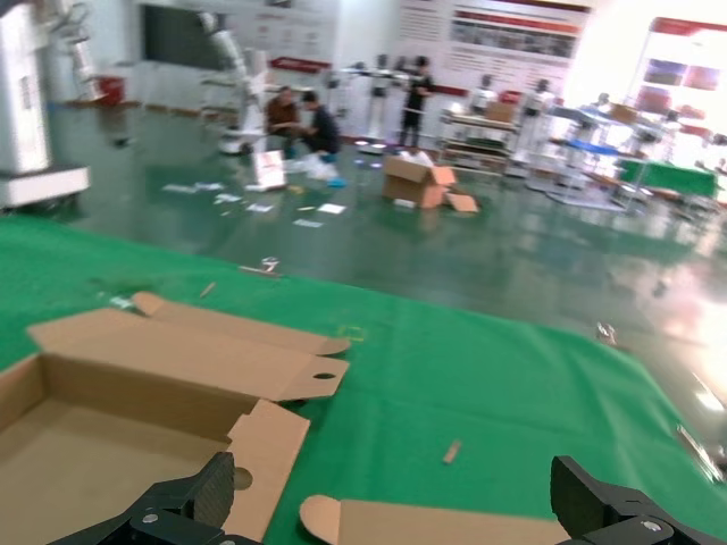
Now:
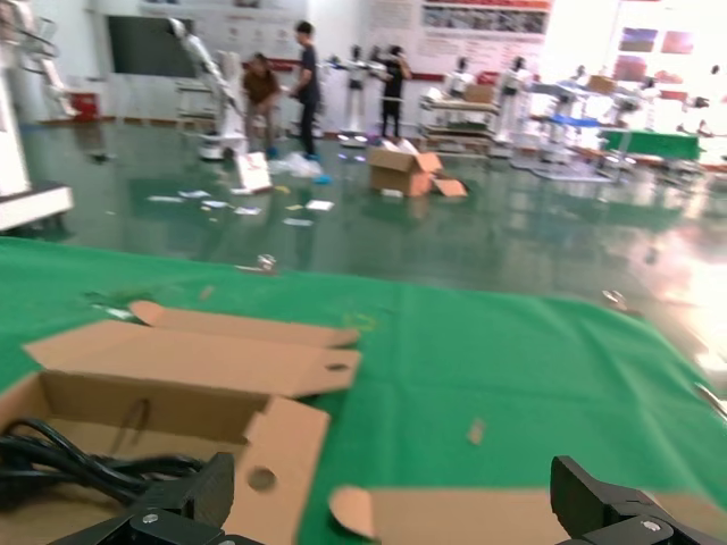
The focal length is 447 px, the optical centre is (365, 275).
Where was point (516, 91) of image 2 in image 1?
[537, 112]
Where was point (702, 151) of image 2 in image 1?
[720, 189]
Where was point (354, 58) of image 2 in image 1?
[380, 66]
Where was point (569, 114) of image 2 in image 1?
[589, 140]
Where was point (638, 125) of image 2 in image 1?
[657, 157]
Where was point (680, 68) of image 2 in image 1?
[704, 104]
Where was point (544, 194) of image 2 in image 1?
[556, 218]
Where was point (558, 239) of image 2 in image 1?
[565, 263]
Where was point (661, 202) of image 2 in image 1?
[673, 236]
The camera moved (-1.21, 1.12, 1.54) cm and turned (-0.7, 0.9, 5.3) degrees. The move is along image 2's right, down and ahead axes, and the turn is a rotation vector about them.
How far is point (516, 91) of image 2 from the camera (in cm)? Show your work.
Match in image 1: (537, 112)
Lens distortion: small
With the camera's turn undone = (537, 112) rotated by (0.7, -0.9, -5.3) degrees = (514, 92)
Shift in x = 514 - 516 = -2 px, too small to triangulate
Estimated depth ~ 503.7 cm
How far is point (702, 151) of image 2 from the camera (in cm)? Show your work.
Match in image 1: (720, 189)
Lens distortion: small
With the camera's turn undone = (720, 189) rotated by (0.7, -0.9, -5.3) degrees = (700, 153)
Shift in x = 700 - 702 = -2 px, too small to triangulate
Estimated depth ~ 469.8 cm
